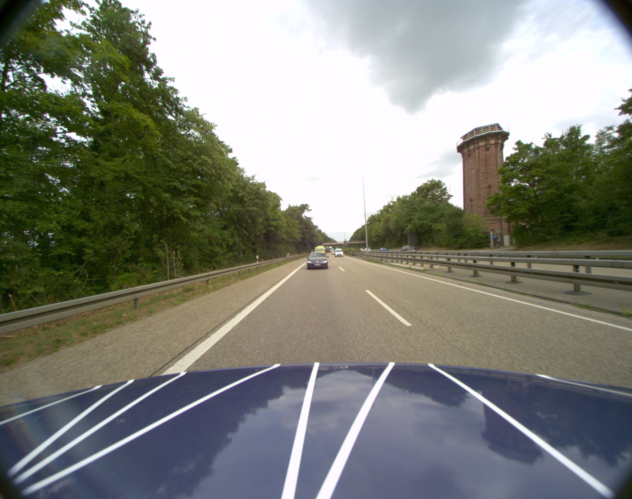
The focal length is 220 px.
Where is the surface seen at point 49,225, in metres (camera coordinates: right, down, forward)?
(-7.88, -0.78, 6.53)

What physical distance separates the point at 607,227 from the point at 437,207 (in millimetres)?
30924

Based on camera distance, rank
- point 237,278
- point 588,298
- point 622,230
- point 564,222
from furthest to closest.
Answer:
point 564,222, point 622,230, point 237,278, point 588,298

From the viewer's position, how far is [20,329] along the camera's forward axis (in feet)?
12.2

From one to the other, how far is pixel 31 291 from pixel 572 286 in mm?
14846

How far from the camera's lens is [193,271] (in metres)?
14.9

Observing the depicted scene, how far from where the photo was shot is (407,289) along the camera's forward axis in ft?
29.7

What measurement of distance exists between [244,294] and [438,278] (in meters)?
9.65

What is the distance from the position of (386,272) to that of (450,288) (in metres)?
6.39

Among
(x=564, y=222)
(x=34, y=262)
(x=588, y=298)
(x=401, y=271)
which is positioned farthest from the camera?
(x=564, y=222)

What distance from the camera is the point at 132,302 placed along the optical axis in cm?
588

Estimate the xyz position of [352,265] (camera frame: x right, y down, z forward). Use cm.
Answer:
(359, 140, 2272)

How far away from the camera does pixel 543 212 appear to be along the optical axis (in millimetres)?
24732

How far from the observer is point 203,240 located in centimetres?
1741

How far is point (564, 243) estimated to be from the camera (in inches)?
873

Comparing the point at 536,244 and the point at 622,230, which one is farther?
the point at 536,244

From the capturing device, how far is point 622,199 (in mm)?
17076

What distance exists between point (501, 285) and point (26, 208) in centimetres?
1600

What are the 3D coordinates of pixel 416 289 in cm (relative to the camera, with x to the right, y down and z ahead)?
(396, 148, 882)

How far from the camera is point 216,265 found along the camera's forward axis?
59.2ft

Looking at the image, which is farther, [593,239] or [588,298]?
[593,239]

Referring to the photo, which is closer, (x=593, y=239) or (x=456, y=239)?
(x=593, y=239)

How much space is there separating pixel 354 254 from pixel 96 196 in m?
44.2
